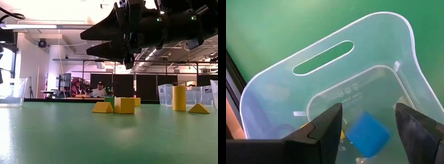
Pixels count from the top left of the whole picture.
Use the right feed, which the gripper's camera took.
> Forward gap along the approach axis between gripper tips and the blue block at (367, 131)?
2.5 cm
